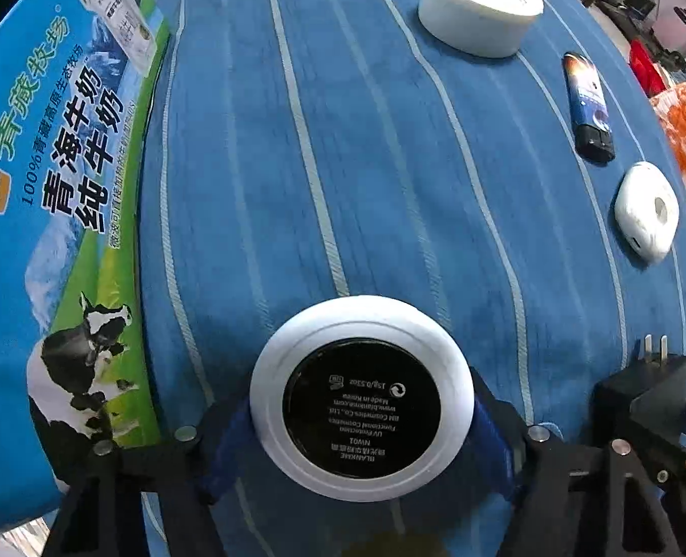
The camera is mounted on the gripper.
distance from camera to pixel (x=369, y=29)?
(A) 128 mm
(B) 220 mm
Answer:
A
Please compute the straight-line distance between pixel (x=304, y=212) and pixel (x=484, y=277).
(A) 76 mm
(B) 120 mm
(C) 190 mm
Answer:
A
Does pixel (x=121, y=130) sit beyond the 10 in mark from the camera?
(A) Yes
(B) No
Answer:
B
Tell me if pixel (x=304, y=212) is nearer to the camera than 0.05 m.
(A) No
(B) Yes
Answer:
A
